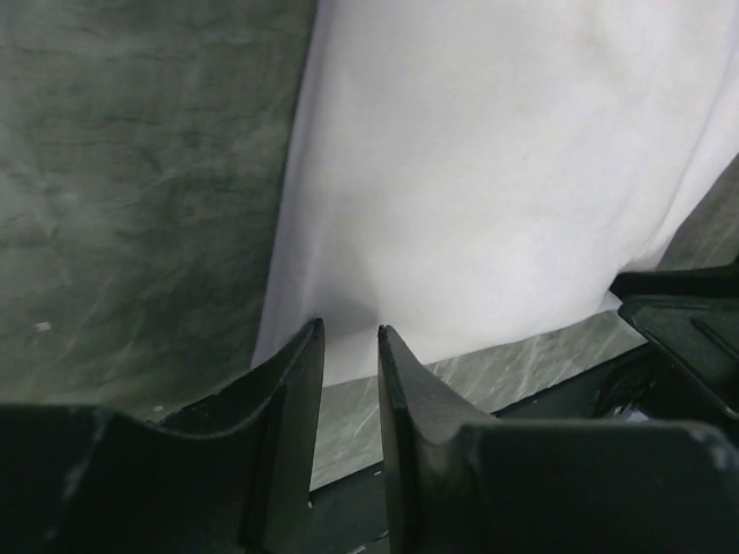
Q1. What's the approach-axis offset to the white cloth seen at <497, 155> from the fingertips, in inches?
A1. 2 in.

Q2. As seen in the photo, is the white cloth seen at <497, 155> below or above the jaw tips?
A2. Above.

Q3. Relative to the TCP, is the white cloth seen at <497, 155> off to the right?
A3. Yes.

